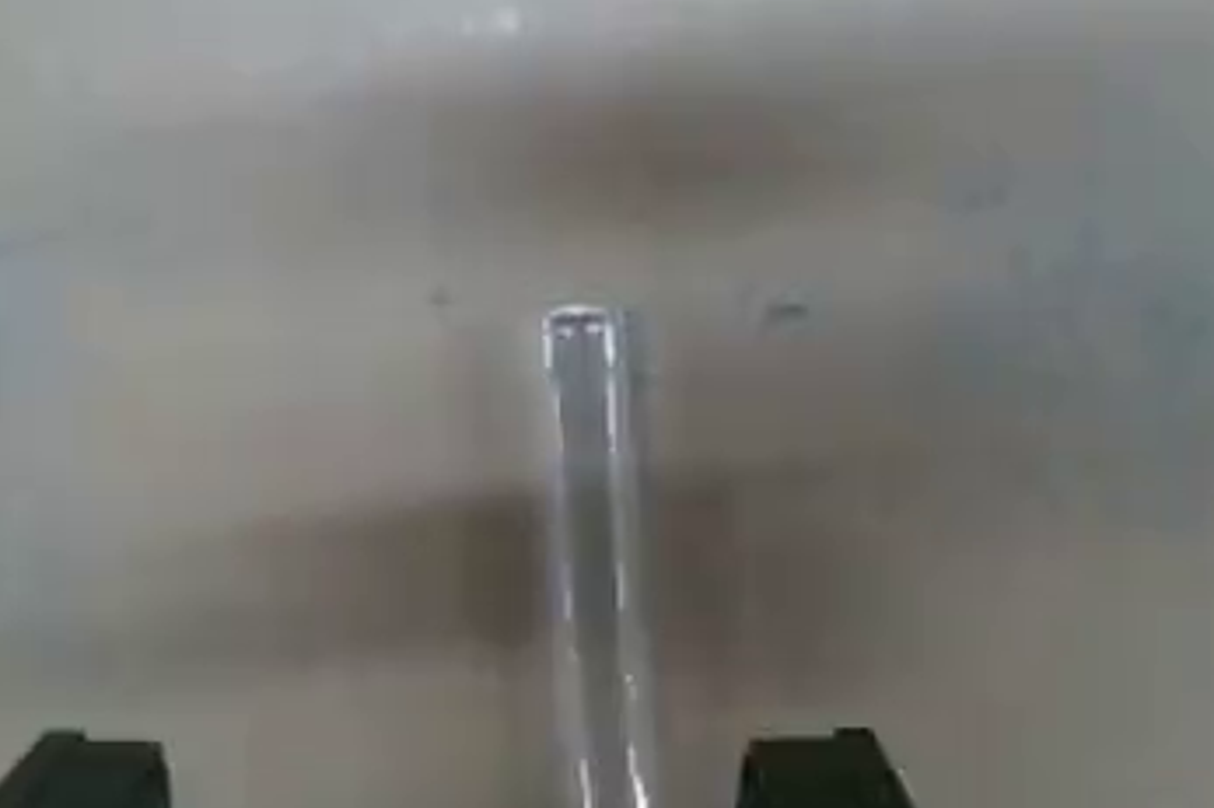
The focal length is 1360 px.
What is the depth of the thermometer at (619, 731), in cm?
26.0
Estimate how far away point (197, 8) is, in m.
0.234
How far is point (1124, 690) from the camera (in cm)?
25.3
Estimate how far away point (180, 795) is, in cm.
26.5
